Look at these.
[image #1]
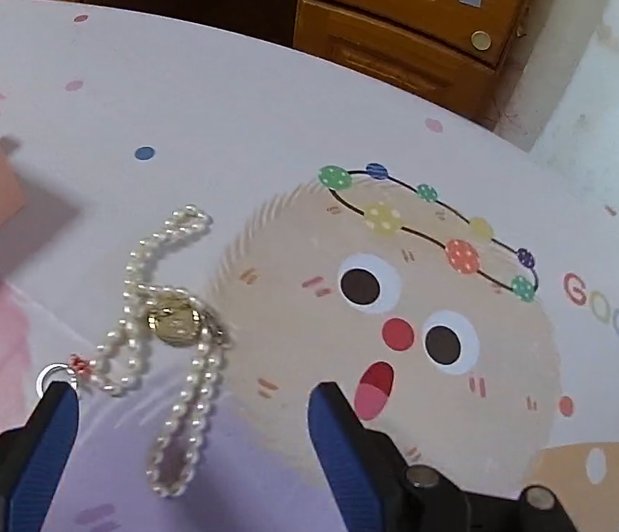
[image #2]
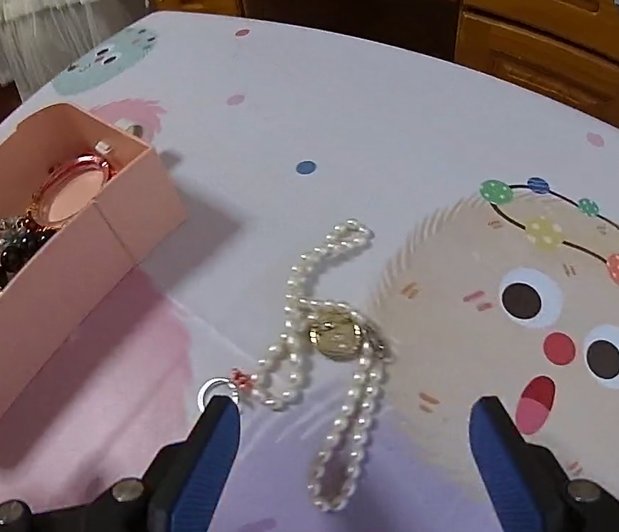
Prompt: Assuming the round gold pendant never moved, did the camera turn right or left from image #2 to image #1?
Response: Right.

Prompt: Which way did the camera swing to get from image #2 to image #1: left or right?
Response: Right.

